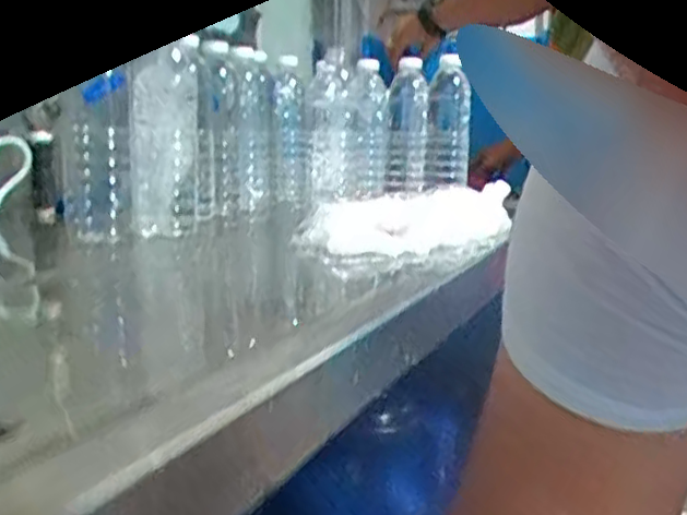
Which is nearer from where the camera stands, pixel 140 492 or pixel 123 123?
pixel 140 492

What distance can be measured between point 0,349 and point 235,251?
29.0 centimetres

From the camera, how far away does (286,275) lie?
1.017 m

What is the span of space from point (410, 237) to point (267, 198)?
37.3cm

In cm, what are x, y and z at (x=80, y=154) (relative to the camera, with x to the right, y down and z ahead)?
(-23.8, -9.3, 65.8)

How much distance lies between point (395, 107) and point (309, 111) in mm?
134

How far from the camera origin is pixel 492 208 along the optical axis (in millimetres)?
731

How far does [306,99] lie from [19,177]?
1.438ft

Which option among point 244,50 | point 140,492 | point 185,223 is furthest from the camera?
point 244,50

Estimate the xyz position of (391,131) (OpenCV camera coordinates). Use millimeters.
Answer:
(69, -180, 1042)

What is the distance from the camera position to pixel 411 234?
2.140ft

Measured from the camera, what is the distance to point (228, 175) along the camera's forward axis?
883 millimetres

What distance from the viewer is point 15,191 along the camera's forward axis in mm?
818

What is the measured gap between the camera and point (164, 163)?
0.701 m

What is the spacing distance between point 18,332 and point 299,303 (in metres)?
0.406

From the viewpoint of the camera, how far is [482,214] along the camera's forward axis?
723 millimetres

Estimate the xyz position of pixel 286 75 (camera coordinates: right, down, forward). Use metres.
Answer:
(-0.081, -0.261, 1.047)

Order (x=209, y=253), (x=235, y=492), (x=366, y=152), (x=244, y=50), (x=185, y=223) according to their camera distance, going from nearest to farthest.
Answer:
(x=235, y=492) < (x=185, y=223) < (x=209, y=253) < (x=244, y=50) < (x=366, y=152)

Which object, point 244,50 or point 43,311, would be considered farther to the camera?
point 244,50

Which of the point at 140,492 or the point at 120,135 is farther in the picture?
the point at 120,135

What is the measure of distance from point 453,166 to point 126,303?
526 millimetres

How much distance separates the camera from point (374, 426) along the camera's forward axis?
82.9 cm

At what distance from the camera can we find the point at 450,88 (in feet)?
3.321
